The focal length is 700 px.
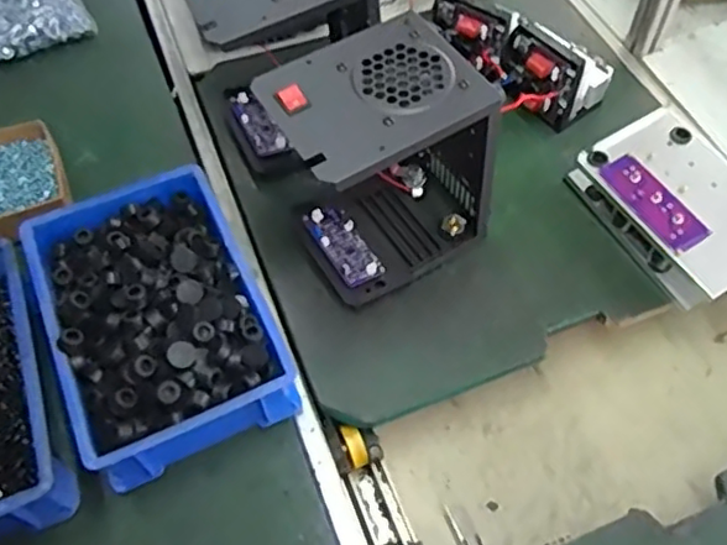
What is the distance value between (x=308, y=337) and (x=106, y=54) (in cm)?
59.7

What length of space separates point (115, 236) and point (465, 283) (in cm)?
38.7

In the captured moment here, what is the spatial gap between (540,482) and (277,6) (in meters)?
0.59

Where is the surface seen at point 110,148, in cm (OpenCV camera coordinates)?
(-34.2, -16.8, 97.3)

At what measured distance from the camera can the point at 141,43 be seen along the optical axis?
1.09 metres

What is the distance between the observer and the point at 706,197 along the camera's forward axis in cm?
79.7

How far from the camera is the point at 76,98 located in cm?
103.7

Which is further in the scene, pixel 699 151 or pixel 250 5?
pixel 699 151

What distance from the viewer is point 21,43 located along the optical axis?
105.5cm

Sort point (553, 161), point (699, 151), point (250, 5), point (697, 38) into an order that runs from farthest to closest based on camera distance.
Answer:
point (697, 38)
point (553, 161)
point (699, 151)
point (250, 5)

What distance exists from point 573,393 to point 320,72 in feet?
1.56

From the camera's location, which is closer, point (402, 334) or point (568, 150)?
point (402, 334)

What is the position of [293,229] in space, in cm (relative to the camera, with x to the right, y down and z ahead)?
(-8.3, -5.2, 84.7)

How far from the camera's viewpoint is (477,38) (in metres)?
0.94

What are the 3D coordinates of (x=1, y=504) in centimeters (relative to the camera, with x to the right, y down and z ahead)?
(-30.5, 19.7, 61.5)

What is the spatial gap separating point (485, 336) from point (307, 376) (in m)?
0.20

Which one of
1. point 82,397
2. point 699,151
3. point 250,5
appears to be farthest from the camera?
point 699,151

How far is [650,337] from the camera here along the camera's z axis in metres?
0.86

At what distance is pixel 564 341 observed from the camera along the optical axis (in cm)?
85.8

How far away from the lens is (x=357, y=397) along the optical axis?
75.5 centimetres

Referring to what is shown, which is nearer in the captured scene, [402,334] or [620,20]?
[402,334]

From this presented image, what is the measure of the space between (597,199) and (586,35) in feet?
1.17

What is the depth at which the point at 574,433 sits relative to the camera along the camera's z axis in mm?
815
